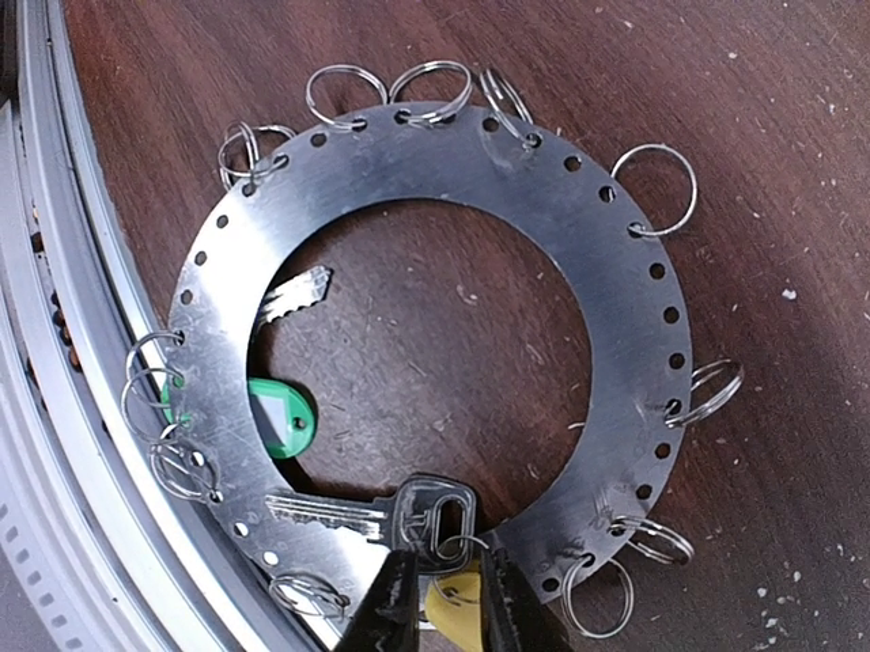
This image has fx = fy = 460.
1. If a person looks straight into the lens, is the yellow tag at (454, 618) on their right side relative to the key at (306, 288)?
no
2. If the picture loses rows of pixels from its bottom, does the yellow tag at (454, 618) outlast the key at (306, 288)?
no
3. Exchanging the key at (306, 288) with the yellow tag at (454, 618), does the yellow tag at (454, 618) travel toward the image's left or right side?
left
